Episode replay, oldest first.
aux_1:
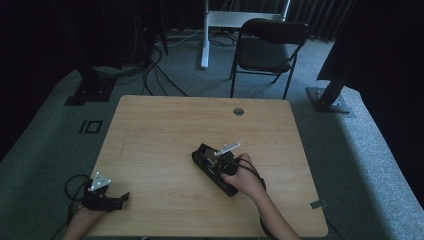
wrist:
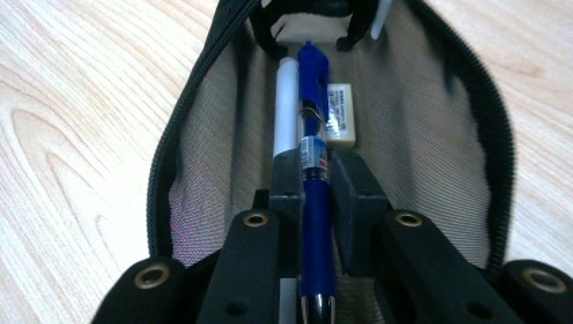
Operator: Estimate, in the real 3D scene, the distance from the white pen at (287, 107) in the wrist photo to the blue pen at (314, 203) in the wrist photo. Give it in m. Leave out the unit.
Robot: 0.057
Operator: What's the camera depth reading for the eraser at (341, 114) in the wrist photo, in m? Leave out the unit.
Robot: 0.143
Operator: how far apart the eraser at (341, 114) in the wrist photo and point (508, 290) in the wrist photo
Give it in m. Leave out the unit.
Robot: 0.101
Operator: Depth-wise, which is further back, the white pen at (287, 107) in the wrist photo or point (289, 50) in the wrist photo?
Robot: point (289, 50) in the wrist photo
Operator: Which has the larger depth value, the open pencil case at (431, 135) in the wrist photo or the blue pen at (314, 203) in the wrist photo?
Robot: open pencil case
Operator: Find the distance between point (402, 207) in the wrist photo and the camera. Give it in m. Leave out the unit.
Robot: 0.144
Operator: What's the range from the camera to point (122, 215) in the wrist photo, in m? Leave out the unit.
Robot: 0.151
